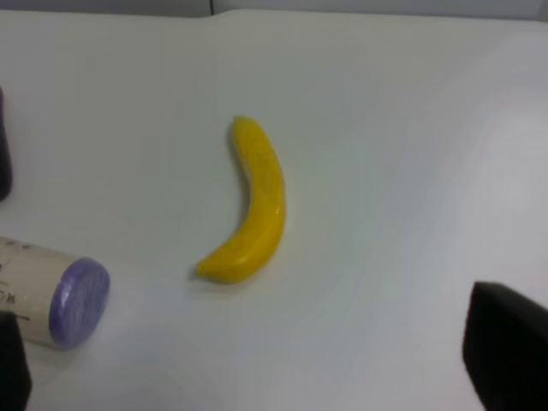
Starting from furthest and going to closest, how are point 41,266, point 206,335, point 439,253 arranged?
point 439,253 → point 206,335 → point 41,266

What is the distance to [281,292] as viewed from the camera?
0.41 m

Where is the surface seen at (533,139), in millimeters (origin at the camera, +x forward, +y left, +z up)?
(504, -242, 73)

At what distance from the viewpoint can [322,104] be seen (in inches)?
20.91

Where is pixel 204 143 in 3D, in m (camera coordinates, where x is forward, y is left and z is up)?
(0.499, 0.071, 0.069)

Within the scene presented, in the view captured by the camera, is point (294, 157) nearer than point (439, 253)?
No

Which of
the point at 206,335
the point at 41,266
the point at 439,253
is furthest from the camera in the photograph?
the point at 439,253

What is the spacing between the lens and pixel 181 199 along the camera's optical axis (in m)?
0.46

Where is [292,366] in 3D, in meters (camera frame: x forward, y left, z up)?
(0.374, -0.009, -0.107)

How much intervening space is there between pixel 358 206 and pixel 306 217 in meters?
0.05

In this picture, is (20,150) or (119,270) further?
(20,150)

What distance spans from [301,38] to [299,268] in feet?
0.98

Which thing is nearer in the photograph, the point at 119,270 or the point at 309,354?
the point at 309,354

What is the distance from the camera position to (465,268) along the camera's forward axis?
422 millimetres

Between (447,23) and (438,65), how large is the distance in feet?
0.25

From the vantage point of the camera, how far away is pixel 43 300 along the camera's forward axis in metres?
0.34

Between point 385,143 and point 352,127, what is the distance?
3.7 cm

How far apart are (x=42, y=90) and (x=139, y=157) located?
5.65 inches

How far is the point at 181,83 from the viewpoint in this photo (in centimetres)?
54.8

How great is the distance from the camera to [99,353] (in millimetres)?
379

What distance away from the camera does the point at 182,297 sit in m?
0.41

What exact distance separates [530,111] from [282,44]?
0.27 metres

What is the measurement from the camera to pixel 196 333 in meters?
0.39
